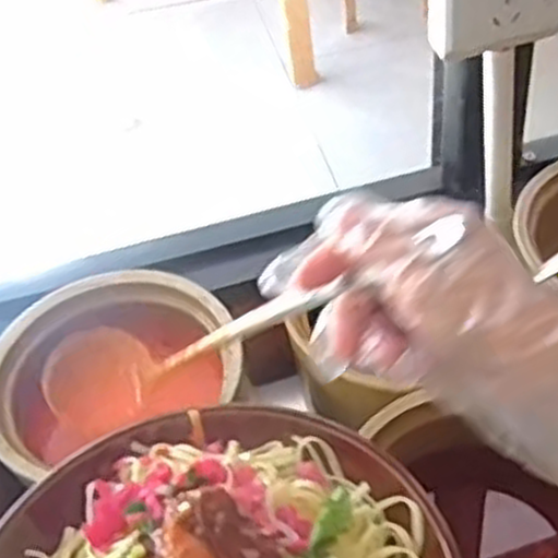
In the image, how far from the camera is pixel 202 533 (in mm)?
309

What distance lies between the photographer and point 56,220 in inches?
86.09

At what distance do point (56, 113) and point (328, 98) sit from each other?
2.488 feet

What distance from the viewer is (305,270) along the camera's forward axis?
40.4 cm

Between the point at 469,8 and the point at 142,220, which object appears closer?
the point at 469,8

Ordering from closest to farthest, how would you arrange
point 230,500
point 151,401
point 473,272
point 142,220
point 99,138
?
point 230,500 < point 473,272 < point 151,401 < point 142,220 < point 99,138

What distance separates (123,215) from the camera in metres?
2.25

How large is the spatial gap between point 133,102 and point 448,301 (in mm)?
2342

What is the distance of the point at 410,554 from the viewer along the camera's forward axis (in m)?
0.33

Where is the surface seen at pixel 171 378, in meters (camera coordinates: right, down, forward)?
(-0.063, 0.061, 0.536)

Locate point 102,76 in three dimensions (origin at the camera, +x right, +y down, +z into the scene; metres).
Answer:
(-0.483, -0.558, 2.564)

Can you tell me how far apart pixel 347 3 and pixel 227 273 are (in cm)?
224.7

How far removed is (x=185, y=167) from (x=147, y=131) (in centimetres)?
24.7

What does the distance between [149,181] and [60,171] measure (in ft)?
0.76

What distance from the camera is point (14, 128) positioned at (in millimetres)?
2380

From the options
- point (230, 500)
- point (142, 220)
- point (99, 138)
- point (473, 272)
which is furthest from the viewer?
point (99, 138)

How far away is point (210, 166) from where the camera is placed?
95.67 inches

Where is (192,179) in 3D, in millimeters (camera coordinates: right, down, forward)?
(-220, -257, 2365)

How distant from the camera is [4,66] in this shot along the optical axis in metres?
2.50

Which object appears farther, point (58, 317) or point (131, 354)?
point (58, 317)

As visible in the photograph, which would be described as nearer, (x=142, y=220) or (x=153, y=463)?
(x=153, y=463)

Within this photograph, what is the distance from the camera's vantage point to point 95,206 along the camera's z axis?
2280mm

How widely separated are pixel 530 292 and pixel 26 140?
7.183ft
